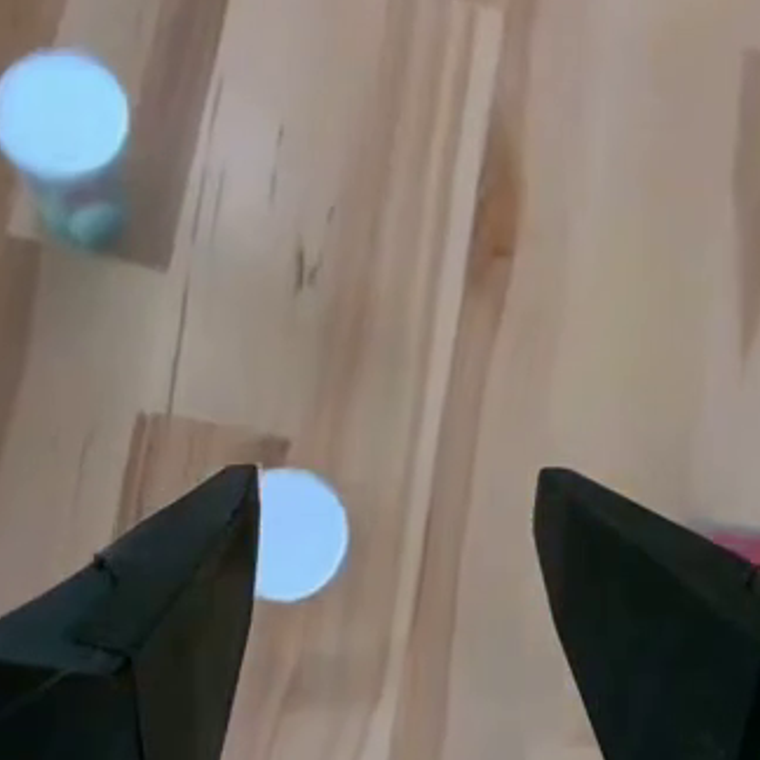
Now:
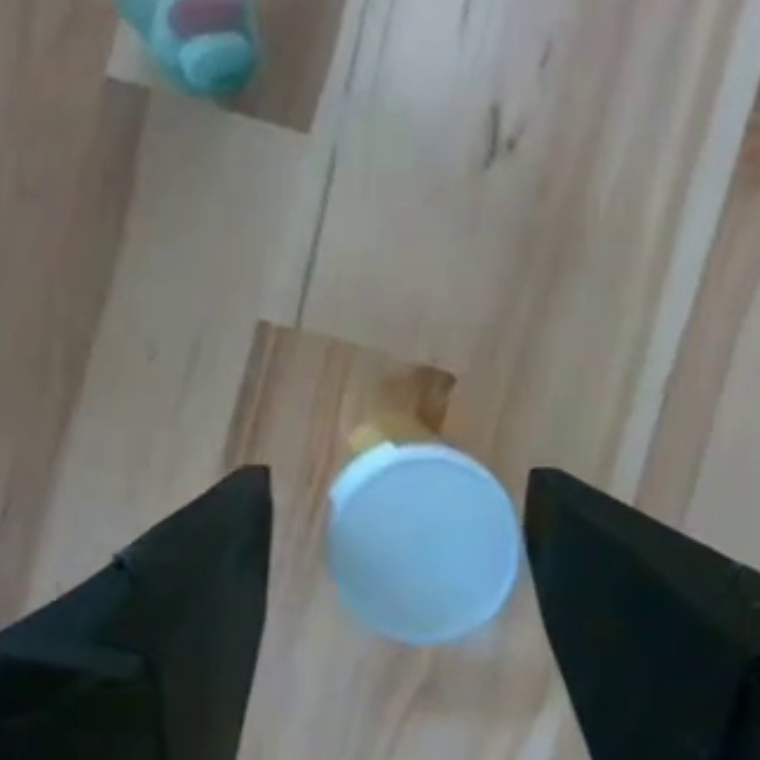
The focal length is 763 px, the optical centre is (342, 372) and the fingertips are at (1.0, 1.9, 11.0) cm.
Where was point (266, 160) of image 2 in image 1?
[136, 293]
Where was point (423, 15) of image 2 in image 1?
[243, 188]
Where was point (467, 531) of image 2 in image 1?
[311, 546]
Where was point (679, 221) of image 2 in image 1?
[432, 319]
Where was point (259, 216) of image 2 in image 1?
[133, 334]
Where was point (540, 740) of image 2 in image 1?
[382, 726]
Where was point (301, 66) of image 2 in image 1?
[157, 223]
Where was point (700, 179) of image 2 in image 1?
[443, 289]
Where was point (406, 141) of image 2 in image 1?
[240, 278]
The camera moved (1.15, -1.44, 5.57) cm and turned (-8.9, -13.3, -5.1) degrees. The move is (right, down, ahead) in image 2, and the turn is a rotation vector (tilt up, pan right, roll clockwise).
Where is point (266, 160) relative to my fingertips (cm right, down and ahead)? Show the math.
In image 1: (136, 293)
Lens distortion: small
With the camera's turn undone = (136, 293) rotated by (8.9, 13.3, 5.1) degrees = (328, 164)
Disparity in x = 328 - 266 = 62 px
Pixels from centre = 328 - 342 = -14 px
Depth = (focal length * move right - pixels from centre * move ahead) / disparity = (763 * 1.15 - (-14) * 5.57) / 62 = (877.45 - (-77.98)) / 62 = 955.43 / 62 = 15.4 cm
Right of the camera = (x - centre x) * depth / focal length = (266 - 342) * 15.4 / 763 = -1.5 cm
Down from the camera = (y - centre y) * depth / focal length = (160 - 372) * 15.4 / 763 = -4.3 cm
Offset = (right, down, depth) - fingertips = (-1.5, -4.3, 15.4) - (1.0, 1.9, 11.0) = (-2.5, -6.2, 4.4) cm
Between the fingers? no
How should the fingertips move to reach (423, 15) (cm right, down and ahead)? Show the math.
In image 1: (243, 188)
Lens distortion: small
With the camera's turn undone = (243, 188) rotated by (8.9, 13.3, 5.1) degrees = (444, 56)
Disparity in y = 56 - 15 = 41 px
Pixels from centre = 56 - 372 = -316 px
Depth = (focal length * move down - pixels from centre * move ahead) / disparity = (763 * (-1.44) - (-316) * 5.57) / 41 = (-1098.72 - (-1760.12)) / 41 = 661.4 / 41 = 16.1 cm
Right of the camera = (x - centre x) * depth / focal length = (423 - 342) * 16.1 / 763 = 1.7 cm
Down from the camera = (y - centre y) * depth / focal length = (15 - 372) * 16.1 / 763 = -7.5 cm
Offset = (right, down, depth) - fingertips = (1.7, -7.5, 16.1) - (1.0, 1.9, 11.0) = (0.7, -9.4, 5.1) cm
Between the fingers? no
